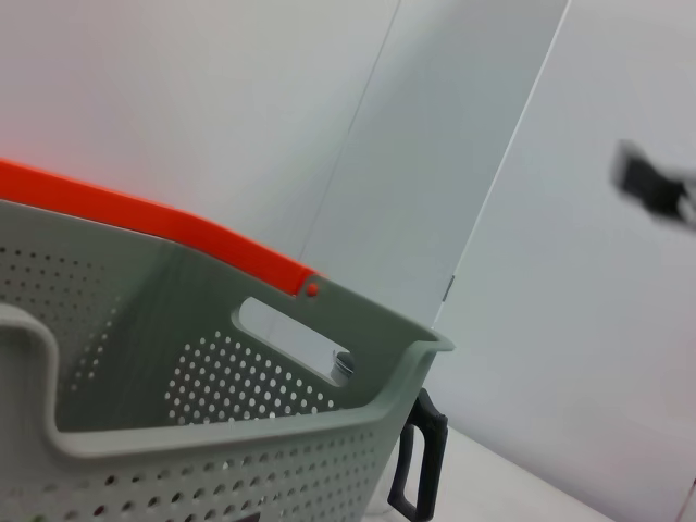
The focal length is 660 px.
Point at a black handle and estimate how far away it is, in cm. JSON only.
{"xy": [424, 415], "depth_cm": 55.6}
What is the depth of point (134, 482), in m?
0.211
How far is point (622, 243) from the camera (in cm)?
87.0
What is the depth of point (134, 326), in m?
0.498
